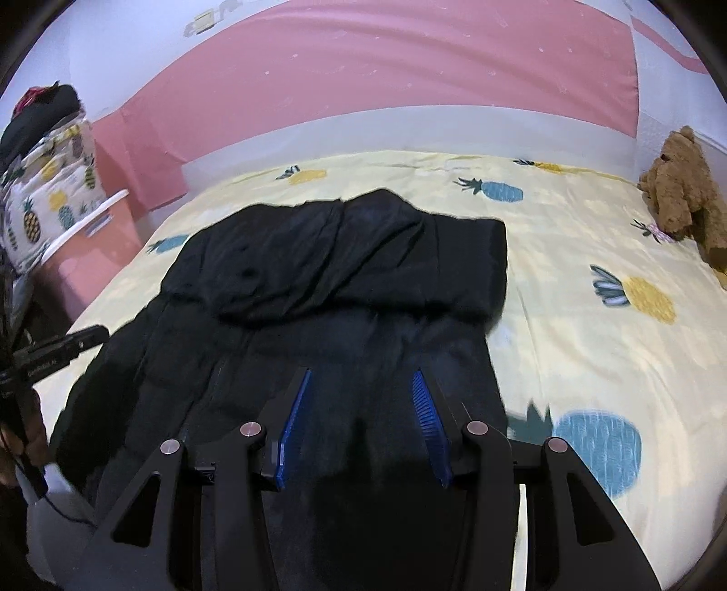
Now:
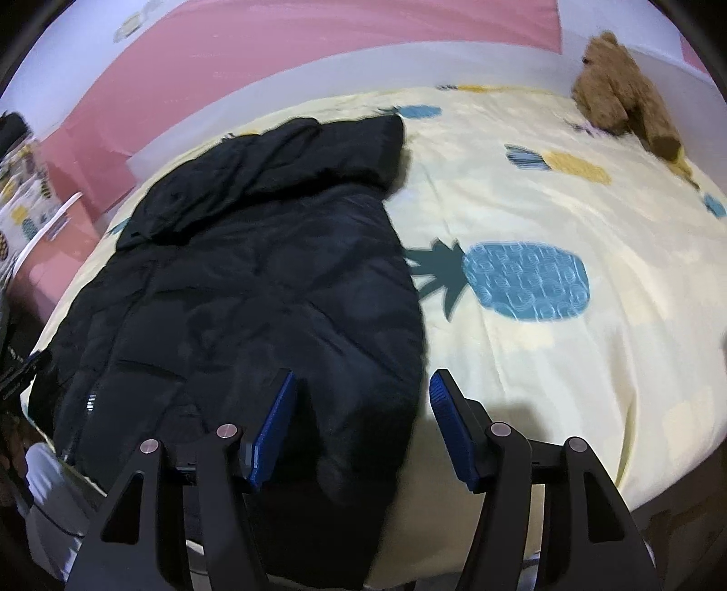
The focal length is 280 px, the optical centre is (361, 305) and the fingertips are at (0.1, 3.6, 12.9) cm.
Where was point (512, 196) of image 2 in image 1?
[597, 348]
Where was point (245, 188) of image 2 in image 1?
[334, 291]
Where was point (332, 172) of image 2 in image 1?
[442, 306]
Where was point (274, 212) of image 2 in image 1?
[368, 335]
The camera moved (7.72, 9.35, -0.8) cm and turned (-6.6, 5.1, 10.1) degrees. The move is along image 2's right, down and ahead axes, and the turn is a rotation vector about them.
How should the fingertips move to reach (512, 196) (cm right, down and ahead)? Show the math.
In image 1: (597, 348)
Lens distortion: too large to triangulate
Depth ≈ 25.4 cm
Right of the camera ≈ 16.3 cm
Down from the camera ≈ -11.7 cm
Offset = (right, down, depth) − fingertips = (16.3, -11.7, 25.4) − (0.1, 3.6, 12.9) = (16.2, -15.3, 12.5) cm
Between the fingers? no
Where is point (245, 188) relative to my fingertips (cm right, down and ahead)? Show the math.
In image 1: (334, 291)
Lens distortion: too large to triangulate
Depth ≈ 27.7 cm
Right of the camera ≈ -13.1 cm
Down from the camera ≈ -13.1 cm
Offset = (right, down, depth) − fingertips = (-13.1, -13.1, 27.7) − (0.1, 3.6, 12.9) = (-13.2, -16.7, 14.8) cm
Between the fingers? no
